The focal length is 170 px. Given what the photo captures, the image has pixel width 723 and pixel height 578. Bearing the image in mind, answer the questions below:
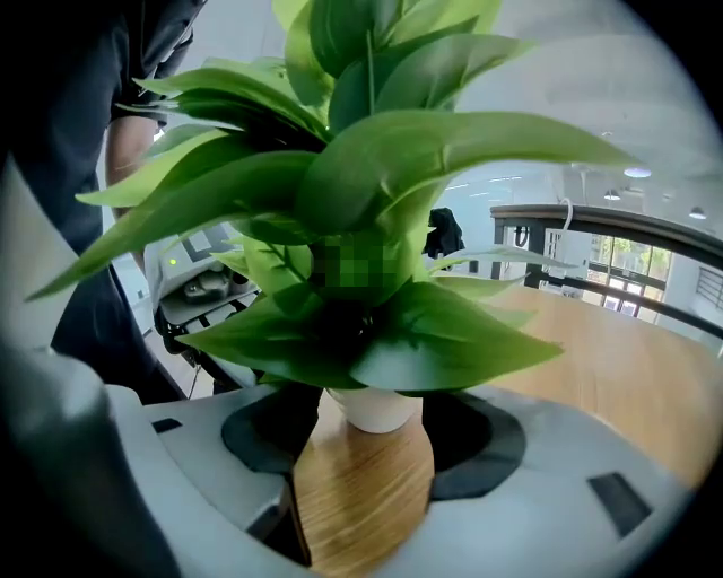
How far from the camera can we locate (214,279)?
0.375 ft

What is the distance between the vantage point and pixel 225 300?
0.13m

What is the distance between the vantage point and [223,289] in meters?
0.12

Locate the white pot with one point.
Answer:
(379, 408)
